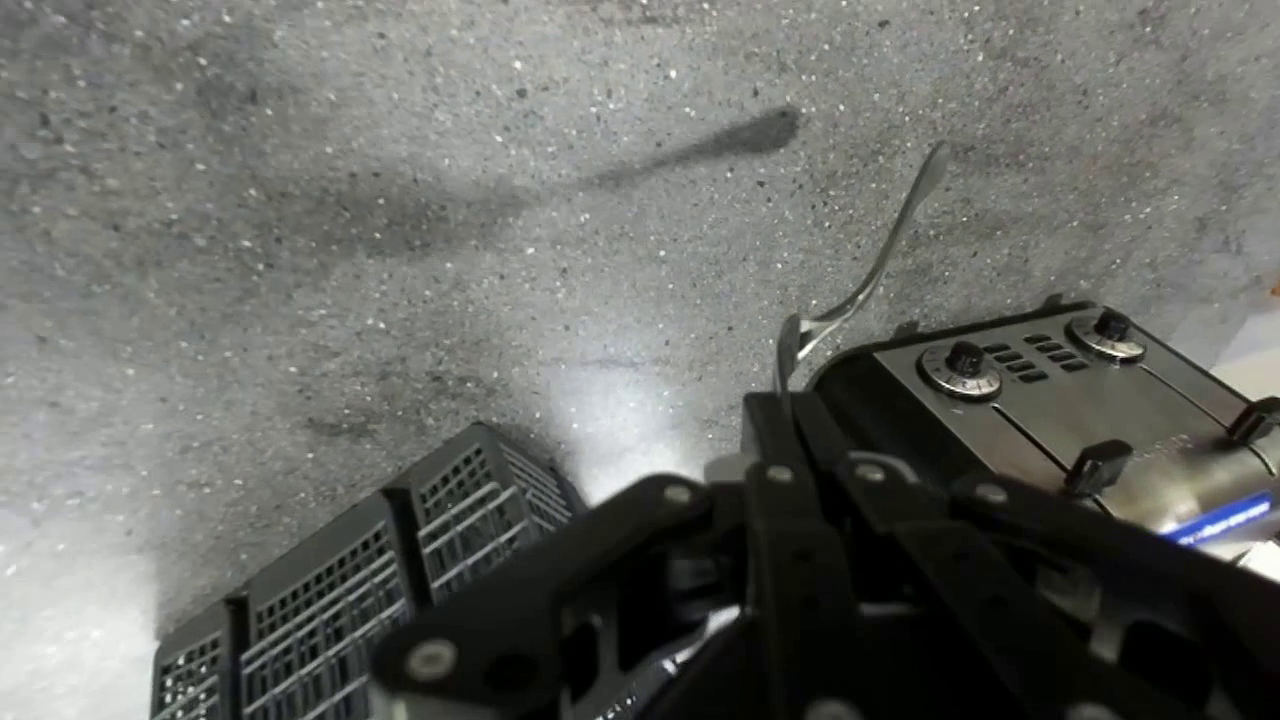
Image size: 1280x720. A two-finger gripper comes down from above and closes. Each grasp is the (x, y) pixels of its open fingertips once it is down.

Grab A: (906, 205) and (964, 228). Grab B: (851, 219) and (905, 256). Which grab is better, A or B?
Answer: B

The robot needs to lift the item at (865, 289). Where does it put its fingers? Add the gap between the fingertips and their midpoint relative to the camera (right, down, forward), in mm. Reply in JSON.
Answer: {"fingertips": [[840, 242], [903, 264]], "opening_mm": 59, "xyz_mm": [131, -62, 425]}

